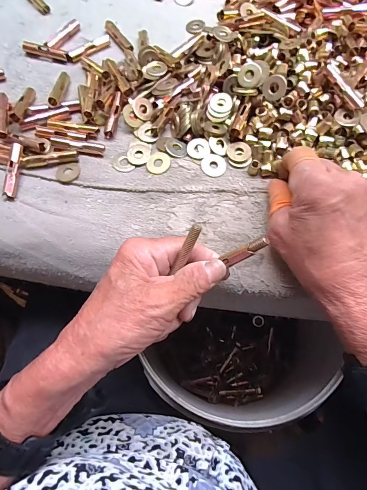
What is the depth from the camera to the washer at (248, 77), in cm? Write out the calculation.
Edge pixels: (249, 63), (249, 88)
Actual span across the line of sight ≈ 2.4 cm
Apparent span = 88 − 63 = 25 px
Focal length ≈ 320 px
Depth = focal length × actual span / apparent span = 320 × 2.4 / 25 = 30.7 cm
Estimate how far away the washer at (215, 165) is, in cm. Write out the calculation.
Edge pixels: (200, 165), (226, 165)
Actual span across the line of sight ≈ 2.4 cm
Apparent span = 226 − 200 = 26 px
Depth = focal length × actual span / apparent span = 320 × 2.4 / 26 = 29.5 cm
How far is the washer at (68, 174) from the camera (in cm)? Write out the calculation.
Edge pixels: (55, 173), (80, 173)
Actual span across the line of sight ≈ 2.2 cm
Apparent span = 80 − 55 = 25 px
Depth = focal length × actual span / apparent span = 320 × 2.2 / 25 = 28.2 cm
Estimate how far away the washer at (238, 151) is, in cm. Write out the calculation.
Edge pixels: (226, 152), (251, 152)
Actual span across the line of sight ≈ 2.3 cm
Apparent span = 251 − 226 = 25 px
Depth = focal length × actual span / apparent span = 320 × 2.3 / 25 = 29.4 cm
